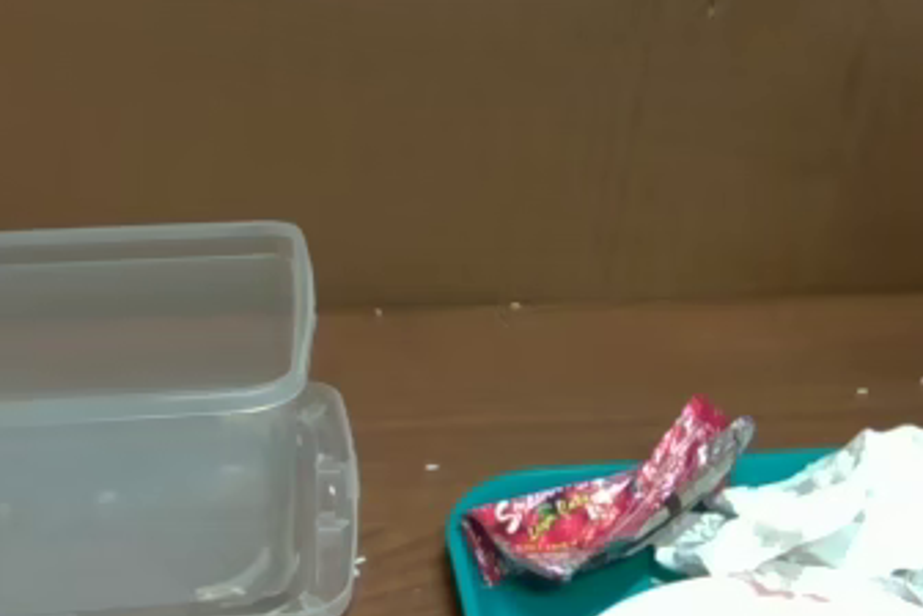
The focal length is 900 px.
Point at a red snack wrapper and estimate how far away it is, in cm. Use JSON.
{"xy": [559, 532], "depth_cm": 36.3}
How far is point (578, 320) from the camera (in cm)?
59.6
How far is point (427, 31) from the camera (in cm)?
52.9
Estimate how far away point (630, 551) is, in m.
0.363
